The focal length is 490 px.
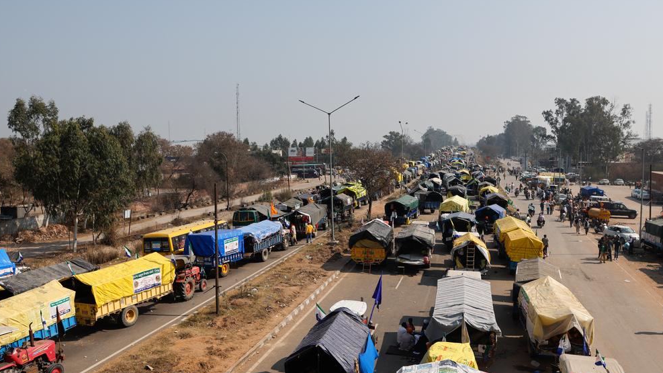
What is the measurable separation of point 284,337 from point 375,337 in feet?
10.3

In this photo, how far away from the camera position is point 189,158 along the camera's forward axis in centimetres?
6899

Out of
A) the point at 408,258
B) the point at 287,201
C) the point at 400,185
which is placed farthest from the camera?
the point at 400,185

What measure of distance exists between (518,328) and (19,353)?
1524cm

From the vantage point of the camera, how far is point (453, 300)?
14.9 metres

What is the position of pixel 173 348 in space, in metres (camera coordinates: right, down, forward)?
(-4.96, 5.10, 15.48)

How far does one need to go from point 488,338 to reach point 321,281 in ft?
37.0

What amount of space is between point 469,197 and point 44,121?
41959 millimetres

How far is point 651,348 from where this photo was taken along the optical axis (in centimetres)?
1524

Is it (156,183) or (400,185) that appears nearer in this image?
(156,183)

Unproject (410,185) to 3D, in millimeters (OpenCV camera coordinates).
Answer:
(12270, -176, 76774)

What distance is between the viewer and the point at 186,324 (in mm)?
17722

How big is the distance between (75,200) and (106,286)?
18726 mm

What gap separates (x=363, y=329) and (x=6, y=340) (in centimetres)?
941

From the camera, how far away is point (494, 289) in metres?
21.9

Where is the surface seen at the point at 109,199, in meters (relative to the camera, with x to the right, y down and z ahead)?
(-14.98, 0.88, 33.57)

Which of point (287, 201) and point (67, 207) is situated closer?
point (67, 207)

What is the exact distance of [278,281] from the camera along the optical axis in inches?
914

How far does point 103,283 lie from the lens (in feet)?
54.3

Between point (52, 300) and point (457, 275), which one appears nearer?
point (52, 300)

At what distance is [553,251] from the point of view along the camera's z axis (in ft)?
98.9

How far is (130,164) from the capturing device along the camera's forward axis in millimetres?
44327

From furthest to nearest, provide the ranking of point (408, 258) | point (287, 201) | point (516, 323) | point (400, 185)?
1. point (400, 185)
2. point (287, 201)
3. point (408, 258)
4. point (516, 323)
